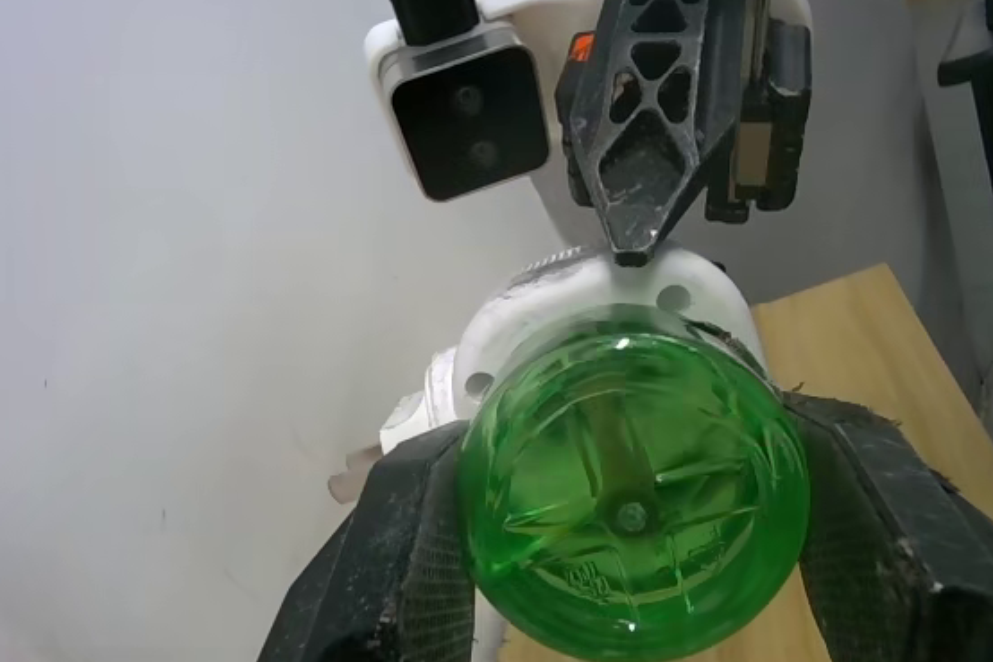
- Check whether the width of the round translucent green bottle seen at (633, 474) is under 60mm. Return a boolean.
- True
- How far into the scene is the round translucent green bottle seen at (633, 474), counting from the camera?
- Roughly 9.3cm
